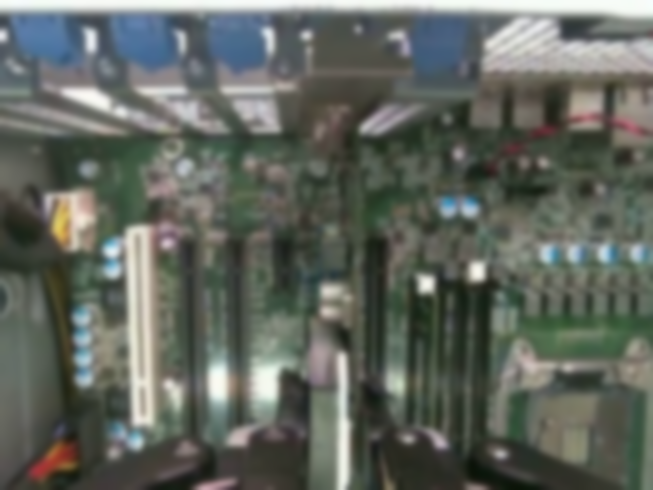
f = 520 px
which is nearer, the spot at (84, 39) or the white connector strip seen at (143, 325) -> the spot at (84, 39)
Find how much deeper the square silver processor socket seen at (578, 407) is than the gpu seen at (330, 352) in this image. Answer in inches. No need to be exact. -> 4in
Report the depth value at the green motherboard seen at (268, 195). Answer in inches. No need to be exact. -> 9in
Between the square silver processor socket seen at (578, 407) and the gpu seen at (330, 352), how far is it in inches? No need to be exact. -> 6in
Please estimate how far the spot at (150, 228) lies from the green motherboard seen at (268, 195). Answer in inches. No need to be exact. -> 2in
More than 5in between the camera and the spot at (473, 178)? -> yes
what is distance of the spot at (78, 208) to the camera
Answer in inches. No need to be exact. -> 8in
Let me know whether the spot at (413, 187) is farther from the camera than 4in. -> yes
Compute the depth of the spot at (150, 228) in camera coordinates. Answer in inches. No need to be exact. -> 9in
